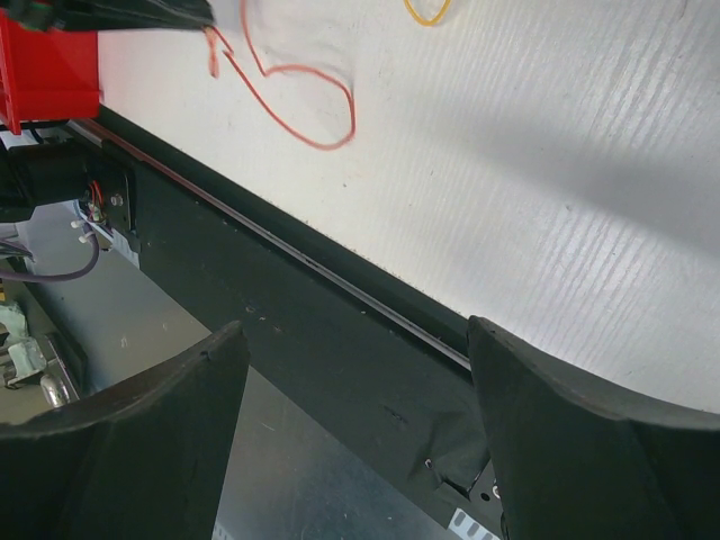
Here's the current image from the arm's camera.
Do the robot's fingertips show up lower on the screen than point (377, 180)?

Yes

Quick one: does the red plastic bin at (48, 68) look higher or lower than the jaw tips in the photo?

Higher

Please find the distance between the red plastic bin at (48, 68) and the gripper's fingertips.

About 41.4 cm

